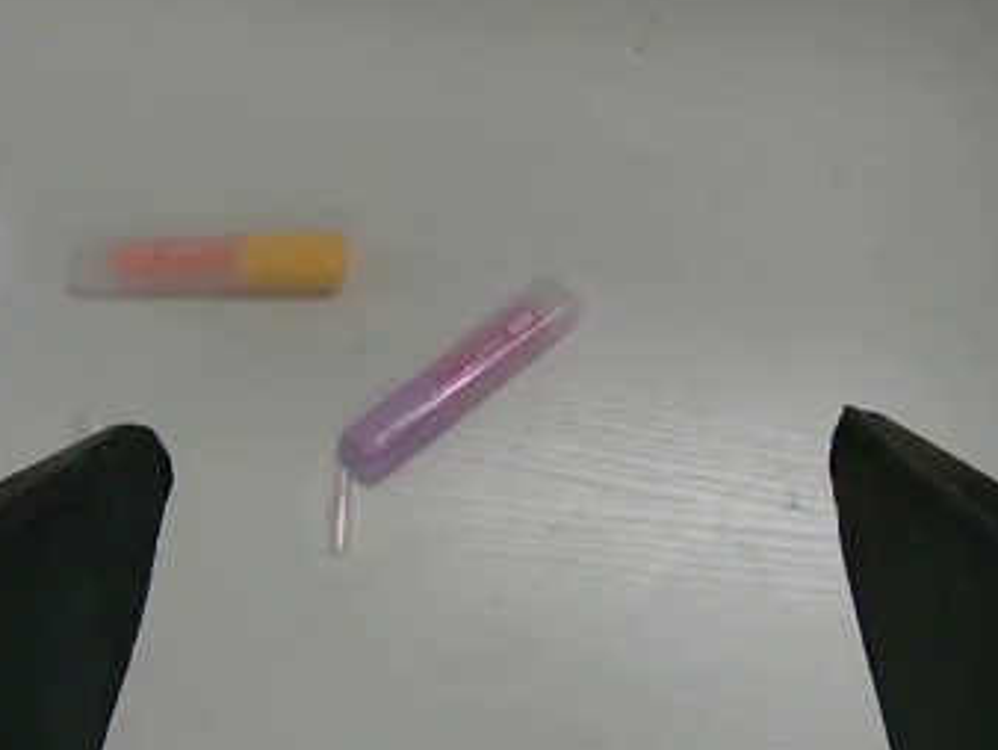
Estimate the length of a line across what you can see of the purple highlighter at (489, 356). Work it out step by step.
Physical span ≈ 12.1 cm
Edges: (346, 467), (573, 293)
Apparent span = sqrt((573 - 346)^2 + (467 - 293)^2) = 286 px
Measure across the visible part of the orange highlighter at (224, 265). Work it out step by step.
Physical span ≈ 12.3 cm
Edges: (69, 265), (346, 265)
Apparent span = 346 - 69 = 277 px
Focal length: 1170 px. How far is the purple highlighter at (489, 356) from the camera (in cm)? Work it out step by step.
Depth = focal length * physical span / apparent span = 1170 * 12.1 / 286 = 49.5 cm
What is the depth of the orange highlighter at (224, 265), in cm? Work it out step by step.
Depth = focal length * physical span / apparent span = 1170 * 12.3 / 277 = 52.0 cm
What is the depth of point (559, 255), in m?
0.523
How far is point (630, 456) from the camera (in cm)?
48.7
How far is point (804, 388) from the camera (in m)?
0.502
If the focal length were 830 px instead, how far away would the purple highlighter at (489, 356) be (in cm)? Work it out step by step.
Depth = focal length * physical span / apparent span = 830 * 12.1 / 286 = 35.1 cm
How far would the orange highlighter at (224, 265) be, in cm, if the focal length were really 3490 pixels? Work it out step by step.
Depth = focal length * physical span / apparent span = 3490 * 12.3 / 277 = 155.0 cm
